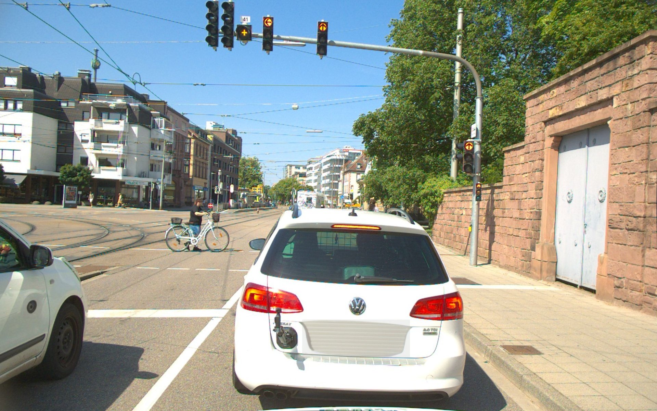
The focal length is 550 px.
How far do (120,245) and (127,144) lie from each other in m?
55.8

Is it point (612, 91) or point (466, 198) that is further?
point (466, 198)

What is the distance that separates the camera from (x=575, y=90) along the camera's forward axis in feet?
34.1

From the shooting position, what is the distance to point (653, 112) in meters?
7.96

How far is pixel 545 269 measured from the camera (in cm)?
1154

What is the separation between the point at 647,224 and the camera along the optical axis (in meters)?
7.98

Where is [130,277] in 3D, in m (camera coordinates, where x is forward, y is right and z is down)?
(10.60, -3.90, 1.38)

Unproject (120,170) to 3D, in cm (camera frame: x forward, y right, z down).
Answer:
(6806, -2621, -378)

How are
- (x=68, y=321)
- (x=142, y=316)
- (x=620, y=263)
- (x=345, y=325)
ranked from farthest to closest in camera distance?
(x=620, y=263) → (x=142, y=316) → (x=68, y=321) → (x=345, y=325)

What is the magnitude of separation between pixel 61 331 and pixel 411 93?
20.0 m

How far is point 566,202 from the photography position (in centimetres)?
1124

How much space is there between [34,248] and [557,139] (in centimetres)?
1023

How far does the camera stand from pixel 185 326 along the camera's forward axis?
6532 mm

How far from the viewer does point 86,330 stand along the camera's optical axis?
503cm

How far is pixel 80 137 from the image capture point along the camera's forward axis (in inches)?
2744

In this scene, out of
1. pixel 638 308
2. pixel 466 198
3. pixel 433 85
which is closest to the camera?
pixel 638 308

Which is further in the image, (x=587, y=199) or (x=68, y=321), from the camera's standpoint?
(x=587, y=199)

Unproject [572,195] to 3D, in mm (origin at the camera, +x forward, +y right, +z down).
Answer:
(10914, 4709, -120)

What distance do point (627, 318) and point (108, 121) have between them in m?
69.1

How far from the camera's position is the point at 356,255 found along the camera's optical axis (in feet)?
13.5

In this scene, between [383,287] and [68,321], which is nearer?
[383,287]

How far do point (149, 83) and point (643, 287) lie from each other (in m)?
17.3

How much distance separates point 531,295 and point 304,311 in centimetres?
679
